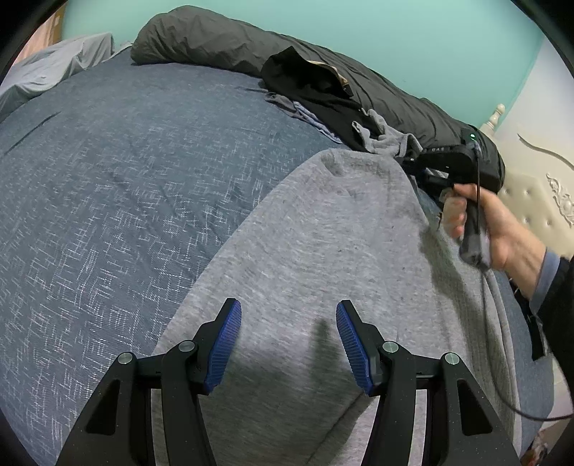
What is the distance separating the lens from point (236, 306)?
11.6cm

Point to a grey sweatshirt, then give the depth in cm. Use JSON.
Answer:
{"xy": [316, 244], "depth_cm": 19.3}

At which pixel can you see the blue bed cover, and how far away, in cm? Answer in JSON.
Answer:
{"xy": [108, 186], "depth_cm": 16.9}

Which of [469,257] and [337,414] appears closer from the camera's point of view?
[337,414]

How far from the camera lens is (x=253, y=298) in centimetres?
15.1

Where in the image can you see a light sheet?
(54, 68)

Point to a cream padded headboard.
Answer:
[538, 201]

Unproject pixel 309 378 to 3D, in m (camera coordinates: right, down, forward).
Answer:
(0.014, 0.089, 0.125)

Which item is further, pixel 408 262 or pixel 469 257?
pixel 408 262

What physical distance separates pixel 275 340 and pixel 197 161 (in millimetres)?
216

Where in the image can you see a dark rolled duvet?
[222,43]

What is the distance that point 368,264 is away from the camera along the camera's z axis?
184 mm

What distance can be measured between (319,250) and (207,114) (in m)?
0.313

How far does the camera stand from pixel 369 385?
62mm

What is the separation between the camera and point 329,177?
259mm

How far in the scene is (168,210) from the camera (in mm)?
184

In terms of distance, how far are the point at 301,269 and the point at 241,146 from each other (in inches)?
8.29

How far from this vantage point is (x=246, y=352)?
0.422 ft

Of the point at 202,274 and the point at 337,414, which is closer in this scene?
the point at 337,414

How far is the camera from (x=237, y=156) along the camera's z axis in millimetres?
270

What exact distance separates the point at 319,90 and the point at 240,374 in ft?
2.133

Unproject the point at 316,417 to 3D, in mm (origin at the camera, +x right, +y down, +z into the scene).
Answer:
(18, 112, 108)
